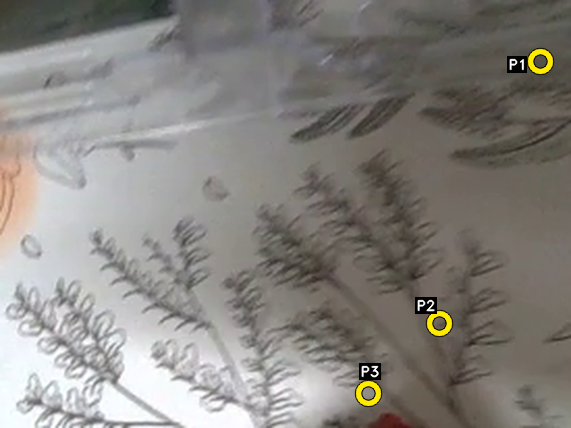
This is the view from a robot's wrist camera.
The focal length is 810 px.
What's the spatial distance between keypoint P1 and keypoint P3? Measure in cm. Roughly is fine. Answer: ~6 cm
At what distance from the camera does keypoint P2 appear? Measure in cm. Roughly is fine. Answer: ~12 cm
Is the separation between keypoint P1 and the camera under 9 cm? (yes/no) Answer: no
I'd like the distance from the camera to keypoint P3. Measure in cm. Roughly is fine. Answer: ~13 cm
